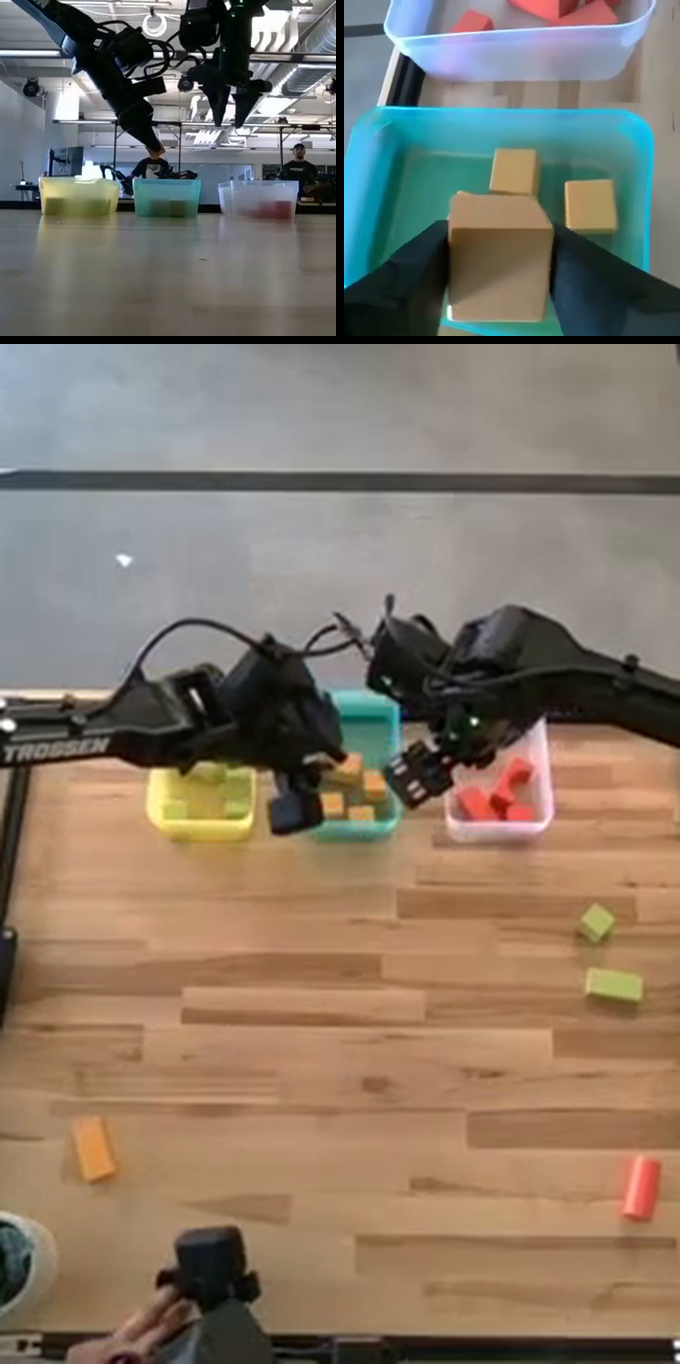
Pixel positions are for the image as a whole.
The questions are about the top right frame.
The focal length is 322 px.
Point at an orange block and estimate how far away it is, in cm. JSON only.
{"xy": [500, 259], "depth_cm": 9.1}
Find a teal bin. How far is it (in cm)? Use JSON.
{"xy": [366, 198], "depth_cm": 23.4}
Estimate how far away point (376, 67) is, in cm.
150.7
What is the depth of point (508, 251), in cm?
9.1
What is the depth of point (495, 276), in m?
0.093
